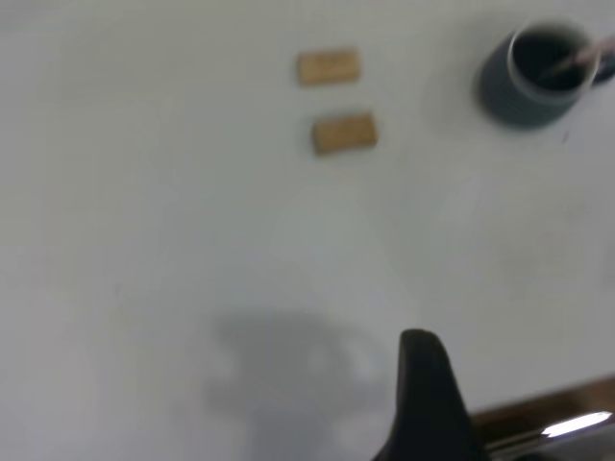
1. what depth is the cup at (528, 82) at
Measure in mm. Number only.
553
2. Point (575, 363): less than 250 millimeters from camera?
No.
3. Depth estimate for point (51, 90), please. Measure in mm. Number only.
622
4. In this picture, how far from the camera is point (567, 387)? Measure in mm. Number only.
566
5. Say how far point (559, 427) is from the cup at (528, 82). Measure in mm. Number only.
326
6. From this vantage point, how far off is point (569, 191)? Measure in mm. Number only.
596
7. Range to point (559, 427)? Measure in mm. Number only.
559
